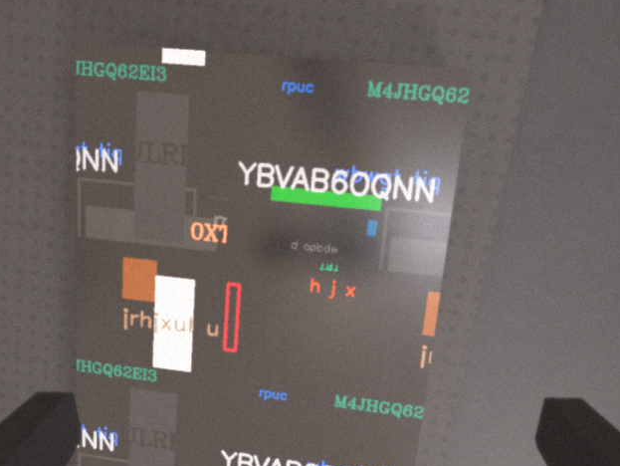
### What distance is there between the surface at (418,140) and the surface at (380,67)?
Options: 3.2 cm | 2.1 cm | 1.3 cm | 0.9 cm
3.2 cm

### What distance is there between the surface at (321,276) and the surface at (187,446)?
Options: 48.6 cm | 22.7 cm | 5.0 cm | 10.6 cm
10.6 cm

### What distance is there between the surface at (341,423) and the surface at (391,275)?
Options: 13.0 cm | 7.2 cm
7.2 cm

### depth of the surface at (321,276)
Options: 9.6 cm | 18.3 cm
18.3 cm

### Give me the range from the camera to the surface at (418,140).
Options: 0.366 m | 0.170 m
0.170 m

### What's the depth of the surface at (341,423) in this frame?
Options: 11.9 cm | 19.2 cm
19.2 cm

